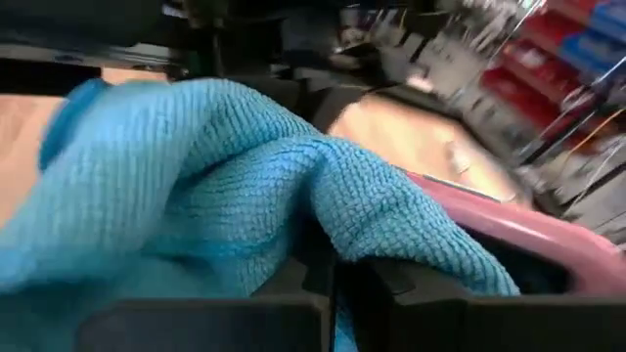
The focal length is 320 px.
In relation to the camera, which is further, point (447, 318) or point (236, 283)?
point (236, 283)

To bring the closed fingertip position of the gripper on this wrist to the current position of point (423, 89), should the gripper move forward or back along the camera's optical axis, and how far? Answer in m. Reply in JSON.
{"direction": "forward", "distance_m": 0.557}

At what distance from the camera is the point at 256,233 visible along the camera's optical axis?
0.298 ft

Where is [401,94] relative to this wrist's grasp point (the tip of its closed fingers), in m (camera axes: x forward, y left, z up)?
(0.471, -0.150, 0.168)

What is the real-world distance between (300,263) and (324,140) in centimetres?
3.5

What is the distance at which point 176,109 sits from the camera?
8.9 centimetres

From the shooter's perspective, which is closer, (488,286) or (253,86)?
(488,286)

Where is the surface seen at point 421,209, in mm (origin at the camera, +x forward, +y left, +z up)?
(77, -26, -8)

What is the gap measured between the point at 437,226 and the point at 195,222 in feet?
0.22

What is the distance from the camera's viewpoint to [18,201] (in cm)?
17.2

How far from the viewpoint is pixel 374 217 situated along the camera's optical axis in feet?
0.26

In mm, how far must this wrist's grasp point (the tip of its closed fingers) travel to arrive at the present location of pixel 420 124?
480

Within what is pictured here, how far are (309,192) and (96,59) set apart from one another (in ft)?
0.26

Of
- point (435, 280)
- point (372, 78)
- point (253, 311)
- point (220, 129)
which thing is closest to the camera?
point (253, 311)

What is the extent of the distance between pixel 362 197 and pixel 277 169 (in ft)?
0.08

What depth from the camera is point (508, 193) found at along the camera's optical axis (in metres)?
0.49

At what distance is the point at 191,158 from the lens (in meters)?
0.09

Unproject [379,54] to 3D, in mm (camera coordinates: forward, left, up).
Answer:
(166, -34, 64)

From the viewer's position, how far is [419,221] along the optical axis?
0.07 meters

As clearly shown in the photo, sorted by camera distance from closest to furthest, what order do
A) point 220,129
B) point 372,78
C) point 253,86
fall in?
point 220,129, point 253,86, point 372,78

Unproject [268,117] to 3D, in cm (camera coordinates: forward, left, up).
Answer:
(9.7, 1.4, 1.8)

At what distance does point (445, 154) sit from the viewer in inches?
19.44

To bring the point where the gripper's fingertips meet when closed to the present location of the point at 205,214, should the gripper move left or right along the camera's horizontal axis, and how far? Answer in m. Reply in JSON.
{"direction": "left", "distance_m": 0.042}

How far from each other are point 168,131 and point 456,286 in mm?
80

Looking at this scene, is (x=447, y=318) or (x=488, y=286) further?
(x=488, y=286)

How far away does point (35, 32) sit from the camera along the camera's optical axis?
3.59 inches
